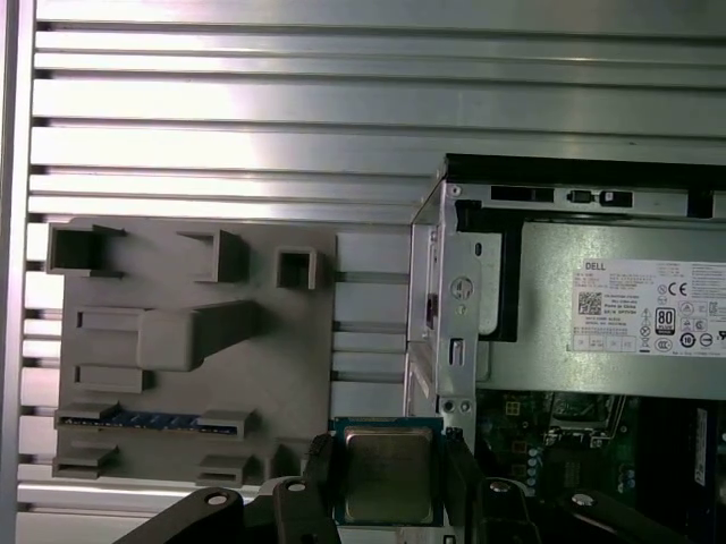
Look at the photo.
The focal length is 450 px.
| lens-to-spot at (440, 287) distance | 189 millimetres |
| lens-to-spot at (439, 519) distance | 148 millimetres |
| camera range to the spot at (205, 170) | 366 millimetres |
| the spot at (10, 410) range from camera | 367 millimetres |
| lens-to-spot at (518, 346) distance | 201 millimetres |
